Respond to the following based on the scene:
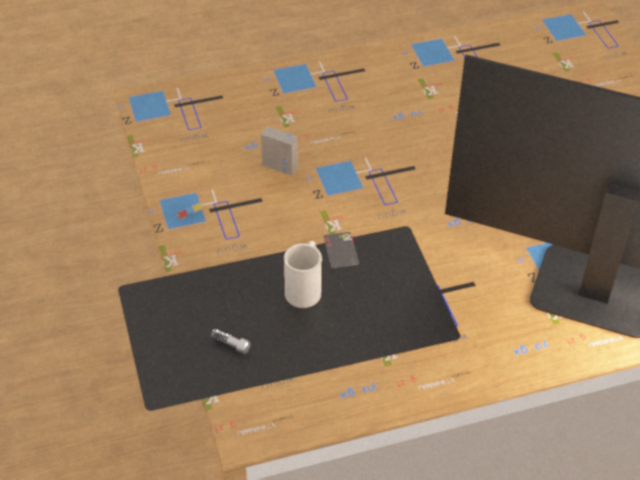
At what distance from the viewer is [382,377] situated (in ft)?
6.780

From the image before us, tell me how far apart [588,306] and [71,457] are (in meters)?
1.376

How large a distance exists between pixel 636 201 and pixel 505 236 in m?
0.368

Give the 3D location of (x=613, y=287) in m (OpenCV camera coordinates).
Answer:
(0.544, 0.088, 2.197)

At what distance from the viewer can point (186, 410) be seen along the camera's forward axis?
2.984 meters

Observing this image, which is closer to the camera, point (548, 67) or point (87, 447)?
point (548, 67)

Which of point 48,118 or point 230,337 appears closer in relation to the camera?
point 230,337

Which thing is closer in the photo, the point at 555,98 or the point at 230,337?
the point at 555,98

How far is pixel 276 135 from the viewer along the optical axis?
7.722 ft

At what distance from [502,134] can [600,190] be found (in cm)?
19.3

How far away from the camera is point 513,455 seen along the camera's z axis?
5.366 ft

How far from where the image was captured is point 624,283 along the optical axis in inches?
86.77

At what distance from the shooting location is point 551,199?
2076 mm

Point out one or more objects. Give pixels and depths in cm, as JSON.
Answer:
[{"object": "box", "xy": [279, 151], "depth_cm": 236.6}, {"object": "mug", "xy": [303, 275], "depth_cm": 210.3}]

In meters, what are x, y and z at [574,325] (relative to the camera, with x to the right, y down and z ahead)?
(0.461, 0.155, 2.149)

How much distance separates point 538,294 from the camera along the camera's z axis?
2184 mm

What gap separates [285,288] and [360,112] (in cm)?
53.5

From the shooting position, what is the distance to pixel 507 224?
2.159 meters
